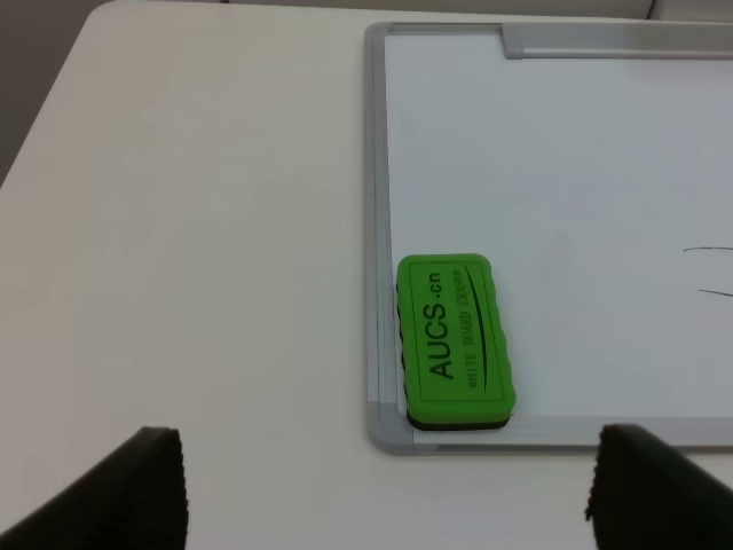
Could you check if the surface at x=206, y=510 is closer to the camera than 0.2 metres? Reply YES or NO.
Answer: NO
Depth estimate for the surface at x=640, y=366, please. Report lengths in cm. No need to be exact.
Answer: 42
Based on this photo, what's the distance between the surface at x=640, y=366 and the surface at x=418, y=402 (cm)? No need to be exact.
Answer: 15
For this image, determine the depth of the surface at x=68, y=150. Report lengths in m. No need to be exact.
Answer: 0.51
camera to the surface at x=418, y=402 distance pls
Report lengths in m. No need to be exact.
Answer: 0.37
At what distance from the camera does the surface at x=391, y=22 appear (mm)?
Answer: 616
